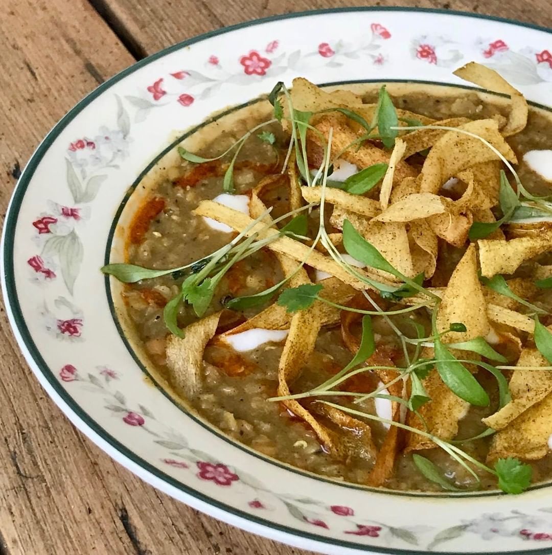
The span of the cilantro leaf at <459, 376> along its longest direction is 0.025 m.
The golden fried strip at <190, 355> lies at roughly 0.375 m from the camera.
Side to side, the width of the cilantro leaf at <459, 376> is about 0.008 m.
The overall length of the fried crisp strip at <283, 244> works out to 0.072 m.
